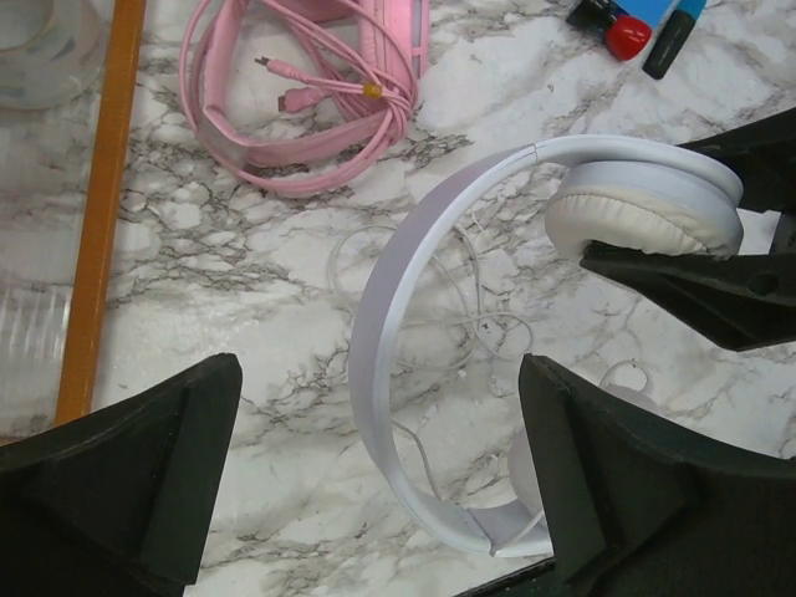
Q1. How far must you still advance to be level with the pink headphones at column 377, row 106 (cm)? Tell me briefly.
A1. 27.7 centimeters forward.

Q2. Is the tool tip left of the white headphones at column 634, row 193?
A2. yes

Q3. I need to line up with the pink headphones at column 377, row 106. How far sideways (cm)? Tell me briefly.
A3. 1.2 centimeters to the left or so.

